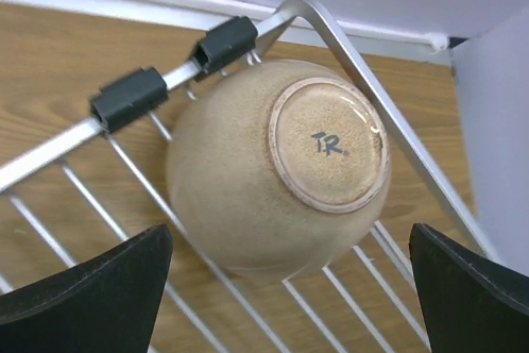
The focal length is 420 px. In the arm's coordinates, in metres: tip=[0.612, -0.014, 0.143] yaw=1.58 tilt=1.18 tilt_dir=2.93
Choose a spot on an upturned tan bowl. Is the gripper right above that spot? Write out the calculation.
Upturned tan bowl: pixel (276, 168)
Where the gripper would land: (255, 244)
Error right in the image ≈ 0.000 m
Error up in the image ≈ 0.027 m
Image right, in the arm's axes = (cos(yaw), sin(yaw)) = (cos(1.58), sin(1.58)) = (-0.009, 1.000)
Image up, in the arm's axes = (-sin(yaw), cos(yaw)) = (-1.000, -0.009)
Move = error right × image right + error up × image up = 0.000 × (-0.009, 1.000) + 0.027 × (-1.000, -0.009) = (-0.027, 0.000) m
Goal = tip + move = (0.612, -0.014) + (-0.027, 0.000) = (0.585, -0.014) m
Distance to move = √((-0.027)² + 0.000²) = 0.027 m
Lined up (within 0.02 m)? 0.027 ≥ 0.02, so no
